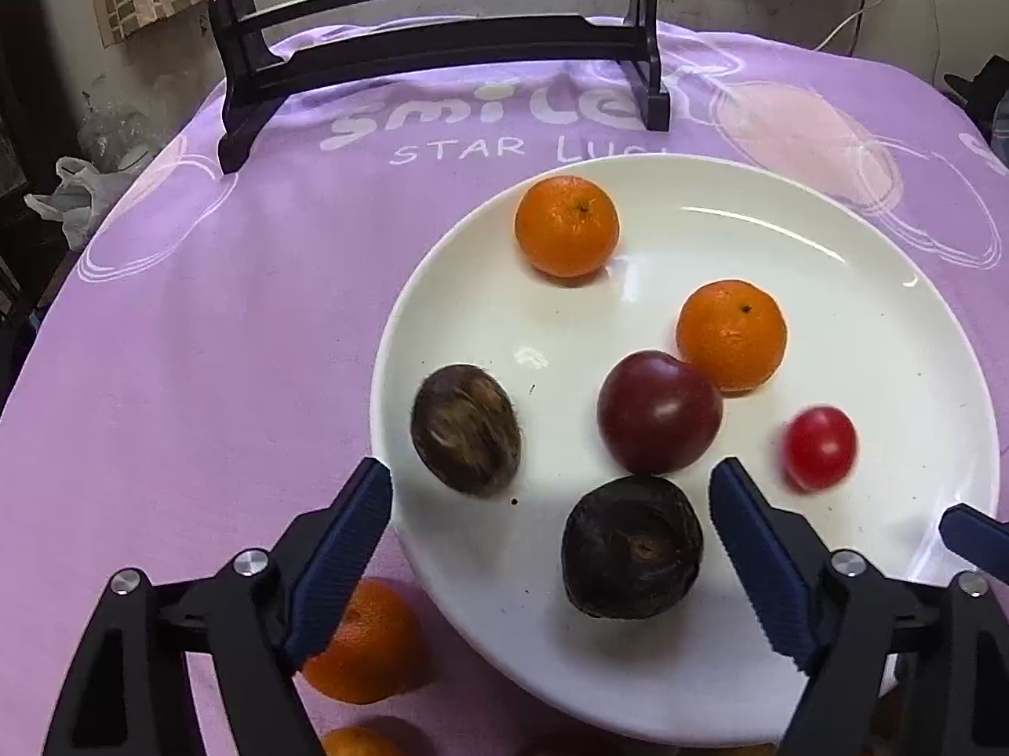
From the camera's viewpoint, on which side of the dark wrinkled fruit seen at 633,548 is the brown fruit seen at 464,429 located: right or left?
Left
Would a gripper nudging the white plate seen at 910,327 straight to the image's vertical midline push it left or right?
Left
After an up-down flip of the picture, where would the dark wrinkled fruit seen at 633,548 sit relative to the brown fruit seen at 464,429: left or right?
Right
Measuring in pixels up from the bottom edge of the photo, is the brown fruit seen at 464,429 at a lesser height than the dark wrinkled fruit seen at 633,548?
No
